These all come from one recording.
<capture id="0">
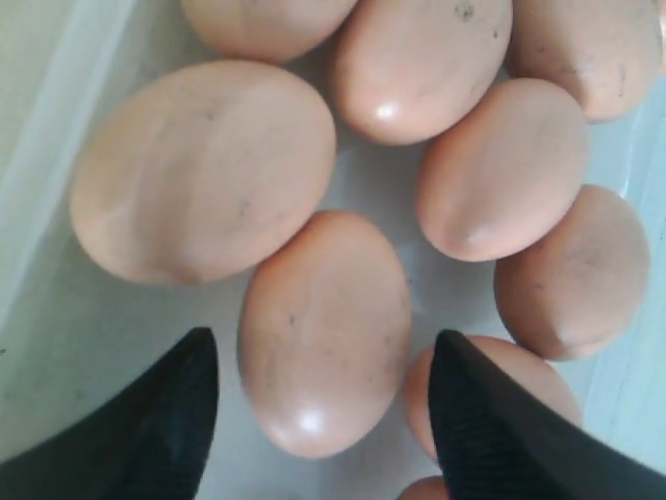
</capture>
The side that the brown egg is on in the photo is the left.
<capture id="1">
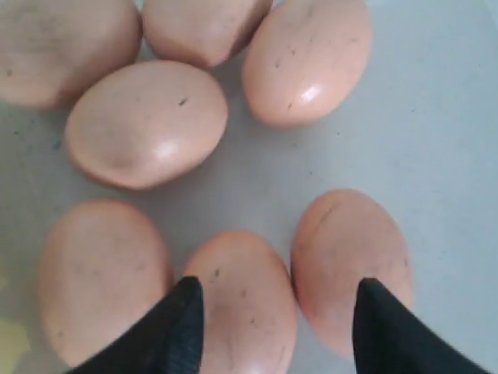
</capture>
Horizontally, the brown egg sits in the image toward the left.
